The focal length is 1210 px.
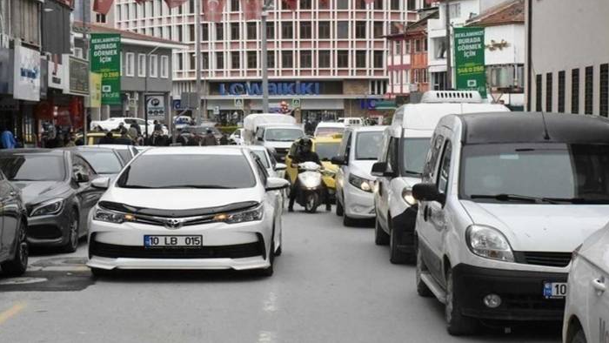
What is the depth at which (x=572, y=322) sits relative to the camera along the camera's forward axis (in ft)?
20.0

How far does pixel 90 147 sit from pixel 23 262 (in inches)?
350

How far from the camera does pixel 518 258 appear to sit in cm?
866

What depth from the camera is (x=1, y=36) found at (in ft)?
105

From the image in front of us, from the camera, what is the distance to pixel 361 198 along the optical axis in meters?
20.4

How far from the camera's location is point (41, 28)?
38.7 meters

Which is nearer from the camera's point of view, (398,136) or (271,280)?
(271,280)

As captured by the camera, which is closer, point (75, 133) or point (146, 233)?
point (146, 233)

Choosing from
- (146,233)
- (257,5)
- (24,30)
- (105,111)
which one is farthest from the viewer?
(105,111)

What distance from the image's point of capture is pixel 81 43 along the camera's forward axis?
62998mm

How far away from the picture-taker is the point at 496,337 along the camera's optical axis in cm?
921

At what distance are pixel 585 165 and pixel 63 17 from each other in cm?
3279

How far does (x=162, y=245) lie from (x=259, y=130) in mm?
32970

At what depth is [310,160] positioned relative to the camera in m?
25.7

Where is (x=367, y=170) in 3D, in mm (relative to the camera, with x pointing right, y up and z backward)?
(1070, 22, -20484)

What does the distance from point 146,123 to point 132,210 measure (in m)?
29.3

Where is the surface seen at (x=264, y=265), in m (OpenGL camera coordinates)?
(-0.41, -0.98, -12.54)

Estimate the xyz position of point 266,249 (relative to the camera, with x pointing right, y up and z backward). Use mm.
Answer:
(-395, -812, -12594)

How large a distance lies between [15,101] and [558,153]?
84.8ft

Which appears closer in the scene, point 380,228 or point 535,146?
point 535,146

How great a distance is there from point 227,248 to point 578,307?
22.1 ft

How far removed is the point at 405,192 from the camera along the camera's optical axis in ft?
47.7

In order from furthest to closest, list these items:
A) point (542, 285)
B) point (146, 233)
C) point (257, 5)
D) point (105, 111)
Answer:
point (105, 111) > point (257, 5) > point (146, 233) > point (542, 285)
